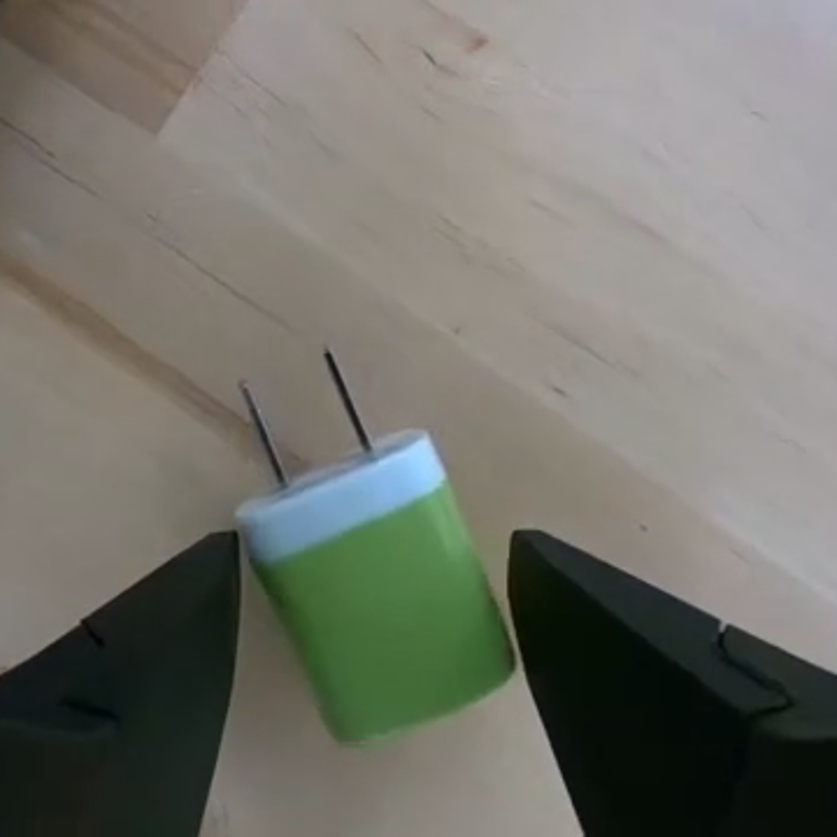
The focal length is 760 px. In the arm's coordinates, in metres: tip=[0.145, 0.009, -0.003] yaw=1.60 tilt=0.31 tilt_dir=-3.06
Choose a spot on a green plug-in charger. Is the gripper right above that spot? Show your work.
Green plug-in charger: pixel (368, 568)
Going straight down, the gripper lands at: (380, 556)
Offset right in the picture ≈ -0.002 m
Offset up in the picture ≈ 0.002 m
Picture right, in the arm's axes = (cos(yaw), sin(yaw)) = (cos(1.60), sin(1.60)) = (-0.029, 1.000)
Picture up, in the arm's axes = (-sin(yaw), cos(yaw)) = (-1.000, -0.029)
Move = offset right × picture right + offset up × picture up = -0.002 × (-0.029, 1.000) + 0.002 × (-1.000, -0.029) = (-0.002, -0.002) m
Goal = tip + move = (0.145, 0.009) + (-0.002, -0.002) = (0.143, 0.007) m
Distance to move = √((-0.002)² + (-0.002)²) = 0.003 m
Lined up (within 0.02 m)? 0.003 < 0.02, so yes
